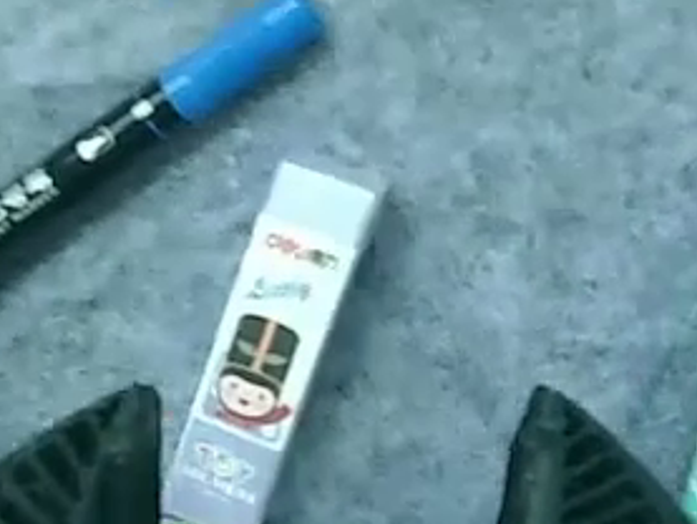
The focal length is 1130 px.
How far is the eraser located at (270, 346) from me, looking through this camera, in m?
approximately 0.170 m
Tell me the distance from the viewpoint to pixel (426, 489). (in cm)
approximately 18.6 cm
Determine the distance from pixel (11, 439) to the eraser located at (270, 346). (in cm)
approximately 5.8 cm
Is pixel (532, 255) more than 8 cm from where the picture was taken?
yes
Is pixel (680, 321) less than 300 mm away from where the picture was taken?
yes
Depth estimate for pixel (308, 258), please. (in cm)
approximately 16.7 cm
